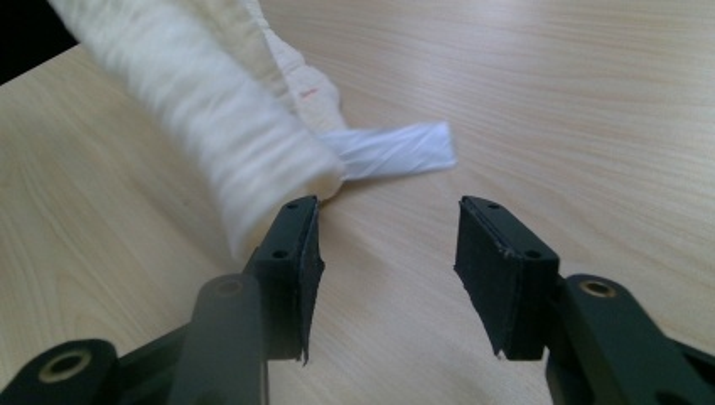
Distance from the white tag at (392,151) to point (110,145) (cm)? Answer: 23.6 centimeters
what is distance of the white tag at (392,151) to the camera
Answer in cm. Answer: 22.1 centimeters
Can you tell me which is farther away, point (373,377) or point (331,56)? Answer: Point (331,56)
Work out whether point (110,145) or point (179,76) is the more distant one. Answer: Point (110,145)
Estimate how far from the lens point (670,301) is. Answer in cm. Answer: 13.9 centimeters
Is the camera more than 20 centimeters away from point (321,331)? Answer yes or no. Answer: No
